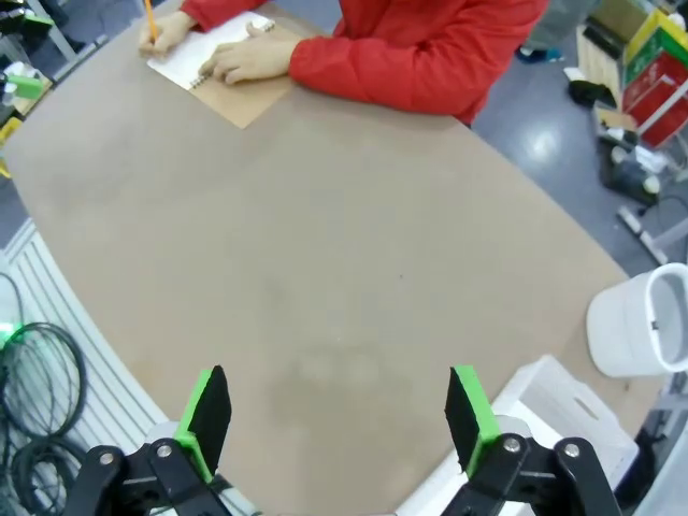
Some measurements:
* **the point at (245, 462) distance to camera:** 431 mm
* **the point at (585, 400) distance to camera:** 393 mm
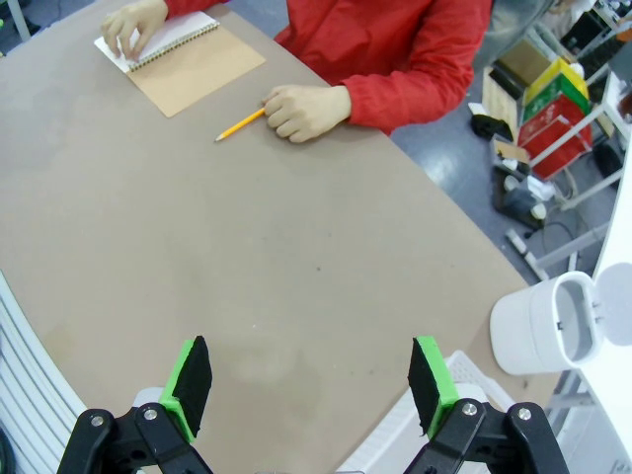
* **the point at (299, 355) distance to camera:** 428 mm
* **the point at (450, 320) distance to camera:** 492 mm
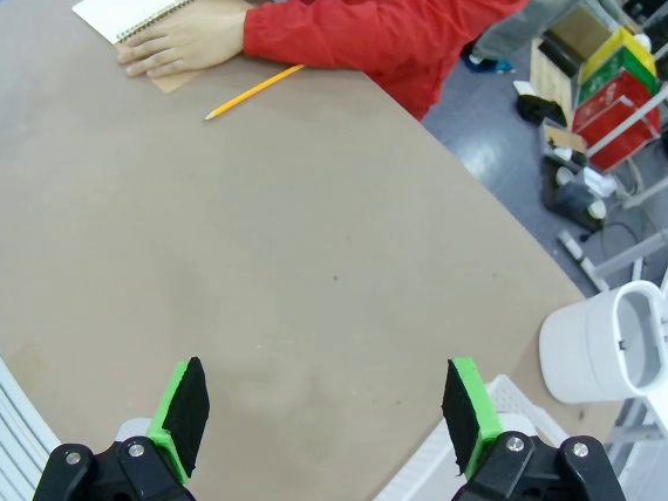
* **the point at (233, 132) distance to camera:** 502 mm
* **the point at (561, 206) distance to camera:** 1740 mm
